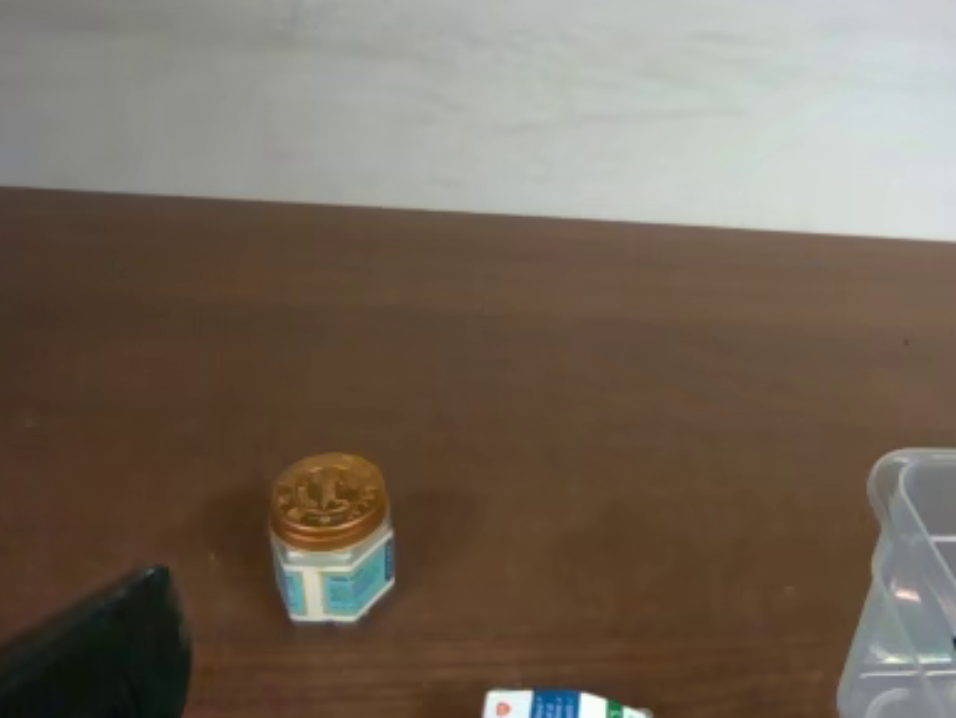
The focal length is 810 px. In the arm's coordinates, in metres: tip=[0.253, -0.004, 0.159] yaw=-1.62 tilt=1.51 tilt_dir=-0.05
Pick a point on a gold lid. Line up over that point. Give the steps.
Gold lid: at (326, 540)
Where the gripper would land: below the picture
Gap right in the picture ≈ -0.073 m
Gap up in the picture ≈ 0.129 m
Picture right, in the arm's axes = (cos(yaw), sin(yaw)) = (cos(-1.62), sin(-1.62)) = (-0.049, -0.999)
Picture up, in the arm's axes = (-sin(yaw), cos(yaw)) = (0.999, -0.049)
Move = gap right · picture right + gap up · picture up = -0.073 · (-0.049, -0.999) + 0.129 · (0.999, -0.049) = (0.132, 0.067) m
Target = tip + move = (0.253, -0.004) + (0.132, 0.067) = (0.385, 0.063) m
Length of the move = √(0.132² + 0.067²) = 0.148 m
Already lined up (within 0.02 m)? 0.148 ≥ 0.02, so no
